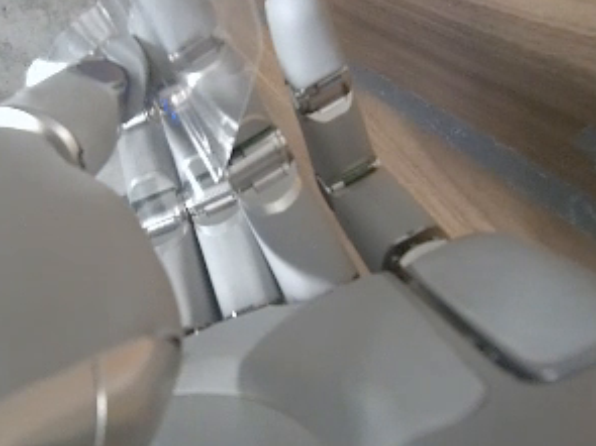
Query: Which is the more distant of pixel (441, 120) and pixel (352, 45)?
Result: Pixel (352, 45), it's more distant.
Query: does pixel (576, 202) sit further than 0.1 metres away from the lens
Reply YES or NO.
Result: YES.
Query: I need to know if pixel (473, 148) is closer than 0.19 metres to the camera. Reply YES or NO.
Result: NO.
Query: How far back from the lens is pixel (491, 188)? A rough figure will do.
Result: 0.30 metres, roughly.
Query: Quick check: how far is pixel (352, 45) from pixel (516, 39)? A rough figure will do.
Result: I get 0.16 metres.
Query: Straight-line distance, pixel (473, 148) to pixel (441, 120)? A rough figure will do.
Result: It's about 0.03 metres.
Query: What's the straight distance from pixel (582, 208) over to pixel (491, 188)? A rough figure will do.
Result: About 0.05 metres apart.
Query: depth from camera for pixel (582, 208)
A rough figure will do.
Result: The camera is 0.25 metres from pixel (582, 208).
